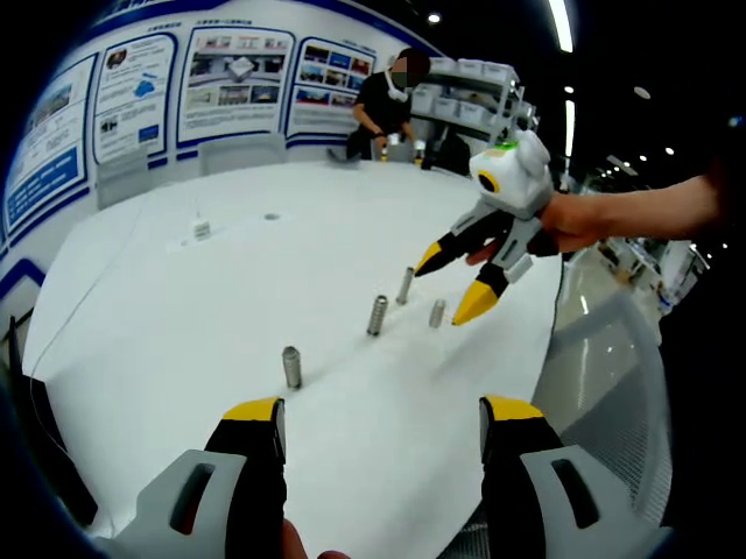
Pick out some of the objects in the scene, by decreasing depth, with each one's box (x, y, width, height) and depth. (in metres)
1. white storage bin: [411, 89, 25, 25]; 2.210 m
2. white storage bin: [434, 98, 25, 21]; 2.149 m
3. white storage bin: [459, 101, 31, 25]; 1.986 m
4. white chair: [198, 134, 89, 42]; 0.788 m
5. silver metal bolt: [396, 267, 18, 38]; 0.357 m
6. silver metal bolt: [429, 299, 17, 29]; 0.339 m
7. silver metal bolt: [367, 296, 21, 41]; 0.271 m
8. silver metal bolt: [282, 346, 20, 44]; 0.191 m

